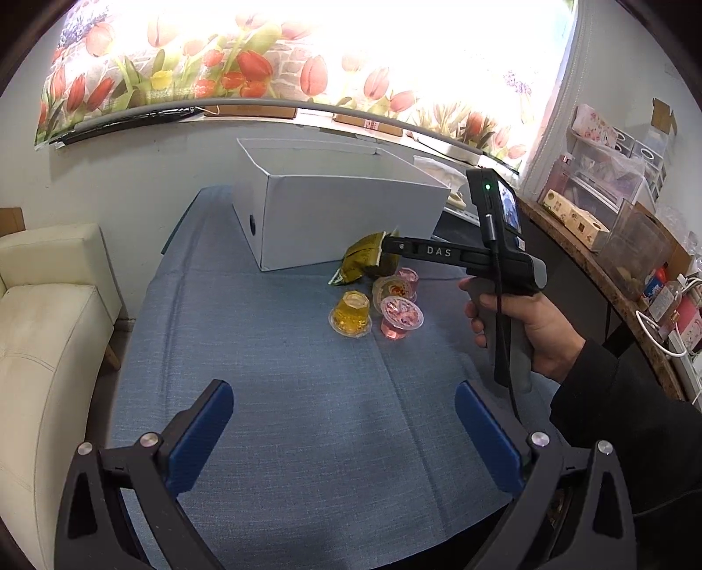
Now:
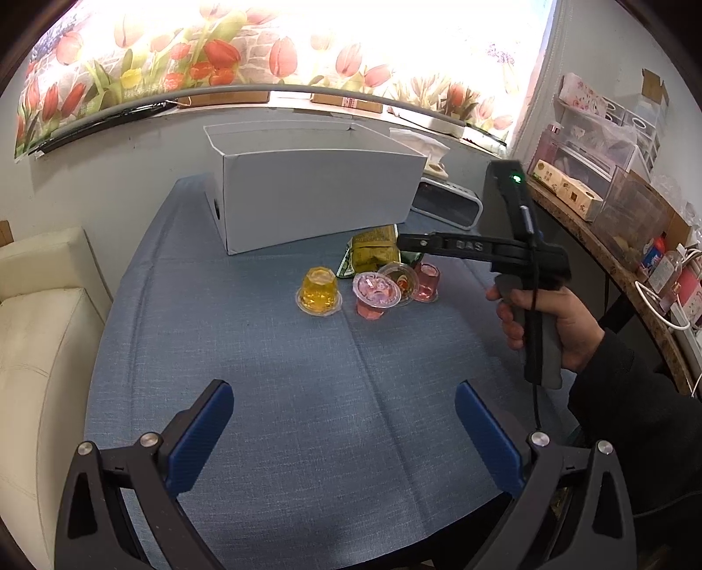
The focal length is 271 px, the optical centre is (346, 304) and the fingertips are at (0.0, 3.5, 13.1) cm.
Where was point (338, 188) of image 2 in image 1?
[370, 215]
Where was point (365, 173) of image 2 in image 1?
[395, 202]
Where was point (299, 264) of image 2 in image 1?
[330, 286]
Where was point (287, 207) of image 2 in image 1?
[322, 230]
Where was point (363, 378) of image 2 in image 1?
[392, 396]
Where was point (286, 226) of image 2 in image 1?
[319, 248]
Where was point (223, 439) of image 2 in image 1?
[262, 449]
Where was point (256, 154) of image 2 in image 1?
[299, 177]
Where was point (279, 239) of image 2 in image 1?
[311, 260]
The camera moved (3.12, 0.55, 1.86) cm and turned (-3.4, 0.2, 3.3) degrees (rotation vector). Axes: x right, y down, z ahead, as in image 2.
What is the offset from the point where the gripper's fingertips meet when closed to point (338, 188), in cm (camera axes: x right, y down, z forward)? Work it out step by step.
In image 1: (370, 215)
Lens distortion: small
With the camera's turn undone = (370, 215) rotated by (3.4, -0.2, -3.3) degrees = (364, 196)
Disparity in x = 364 − 338 = 26 px
Pixels from centre = 364 − 346 = 18 px
Depth = (focal length × move right − pixels from centre × move ahead) ÷ disparity = (271 × 3.12 − 18 × 1.86) ÷ 26 = (845.52 − 33.48) ÷ 26 = 812.04 ÷ 26 = 31.2 cm
Right of the camera ≈ -1.0 cm
Down from the camera ≈ -14.3 cm
From the fingertips = (right, down, depth) − fingertips = (-1.0, -14.3, 31.2) − (0.0, 3.5, 13.1) = (-1.0, -17.8, 18.1) cm
Would the fingertips close on that exact spot? no
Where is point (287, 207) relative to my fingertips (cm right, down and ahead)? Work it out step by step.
In image 1: (322, 230)
Lens distortion: too large to triangulate
Depth by eye ≈ 28.6 cm
Right of the camera ≈ -6.7 cm
Down from the camera ≈ -10.9 cm
From the fingertips = (right, down, depth) − fingertips = (-6.7, -10.9, 28.6) − (0.0, 3.5, 13.1) = (-6.7, -14.4, 15.5) cm
Would the fingertips close on that exact spot? no
